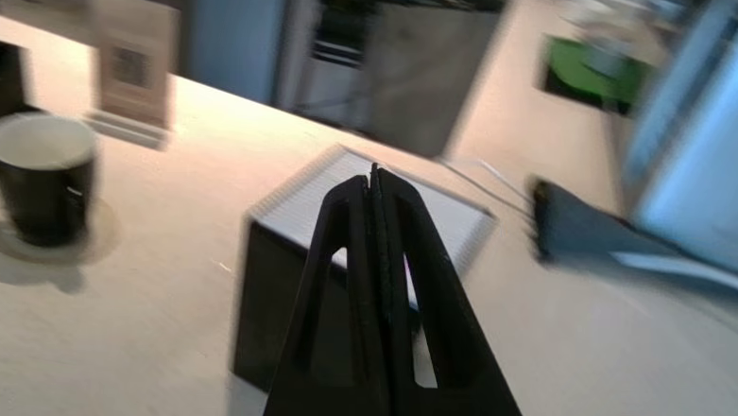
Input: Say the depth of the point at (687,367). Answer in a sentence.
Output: From where the picture was taken, the point at (687,367) is about 0.579 meters away.
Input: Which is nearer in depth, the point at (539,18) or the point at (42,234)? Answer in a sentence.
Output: Measured from the camera, the closer of the point at (539,18) and the point at (42,234) is the point at (42,234).
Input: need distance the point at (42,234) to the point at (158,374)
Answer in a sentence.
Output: The point at (158,374) lies at a distance from the point at (42,234) of about 0.177 meters.
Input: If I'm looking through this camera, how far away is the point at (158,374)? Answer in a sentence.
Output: The depth of the point at (158,374) is 0.448 meters.
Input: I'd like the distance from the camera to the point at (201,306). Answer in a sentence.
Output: Seen from the camera, the point at (201,306) lies at a depth of 0.513 meters.
